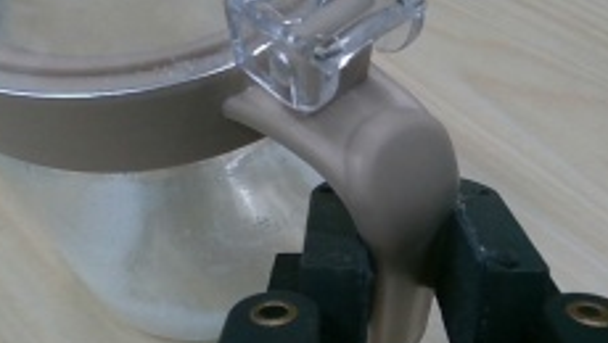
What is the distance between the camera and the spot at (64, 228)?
16.1 centimeters

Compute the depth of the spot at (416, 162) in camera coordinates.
8.3 centimeters

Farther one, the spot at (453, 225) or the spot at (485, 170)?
the spot at (485, 170)

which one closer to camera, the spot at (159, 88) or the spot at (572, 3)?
the spot at (159, 88)

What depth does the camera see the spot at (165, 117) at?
9.0 centimeters

